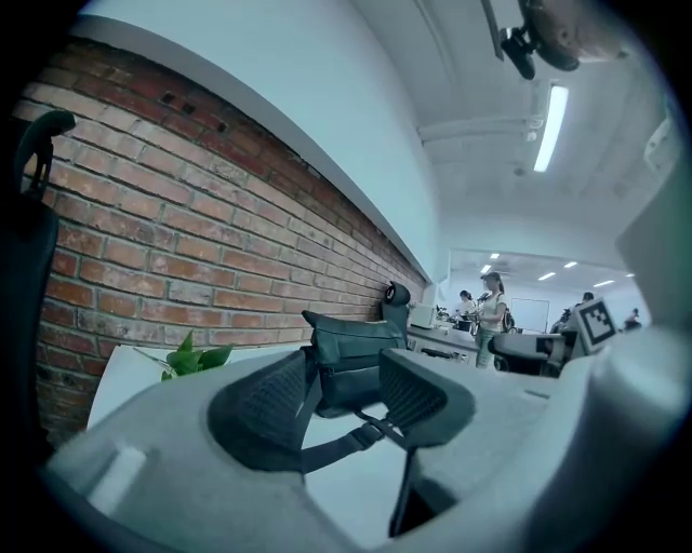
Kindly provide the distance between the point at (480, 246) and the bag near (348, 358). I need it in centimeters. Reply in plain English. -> I'd say 300.3 cm.
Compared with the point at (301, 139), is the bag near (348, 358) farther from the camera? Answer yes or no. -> No
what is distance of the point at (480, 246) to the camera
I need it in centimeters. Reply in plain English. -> The point at (480, 246) sits about 223.5 cm away.
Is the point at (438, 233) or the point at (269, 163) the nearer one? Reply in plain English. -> Looks like the point at (269, 163).
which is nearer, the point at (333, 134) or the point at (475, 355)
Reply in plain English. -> The nearer one is the point at (333, 134).
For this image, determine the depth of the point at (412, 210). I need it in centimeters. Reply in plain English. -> 120.1 cm, roughly.
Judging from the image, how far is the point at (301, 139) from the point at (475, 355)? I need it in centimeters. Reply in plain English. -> About 173.6 cm apart.
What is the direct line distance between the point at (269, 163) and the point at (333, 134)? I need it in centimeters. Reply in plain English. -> Around 23.8 cm.
